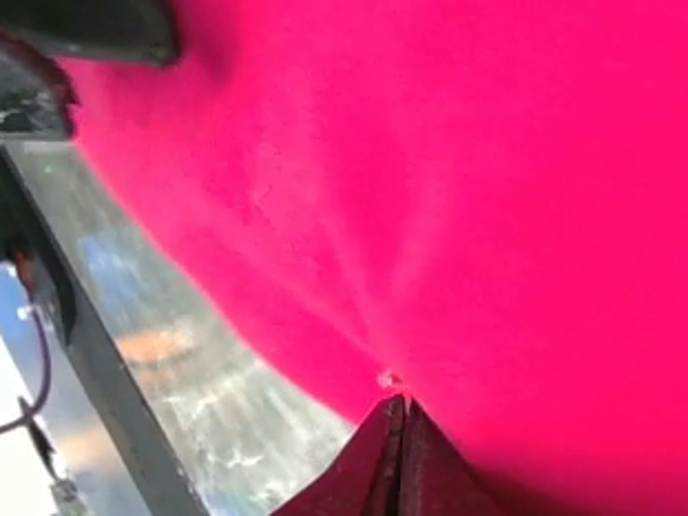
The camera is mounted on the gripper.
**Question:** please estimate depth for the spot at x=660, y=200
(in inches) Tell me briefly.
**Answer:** Depth: 4.1 inches.

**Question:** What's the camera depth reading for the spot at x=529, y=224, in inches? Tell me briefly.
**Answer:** The spot at x=529, y=224 sits about 4.8 inches away.

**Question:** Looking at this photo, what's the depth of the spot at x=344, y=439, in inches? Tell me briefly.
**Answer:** Close to 9.9 inches.

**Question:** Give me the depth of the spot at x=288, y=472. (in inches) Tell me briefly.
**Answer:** 12.1 inches.

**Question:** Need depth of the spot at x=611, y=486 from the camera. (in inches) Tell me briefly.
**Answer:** The camera is 4.7 inches from the spot at x=611, y=486.

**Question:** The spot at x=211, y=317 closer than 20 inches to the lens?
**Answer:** yes

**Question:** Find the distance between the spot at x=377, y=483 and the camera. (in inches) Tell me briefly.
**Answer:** Estimated at 4.0 inches.

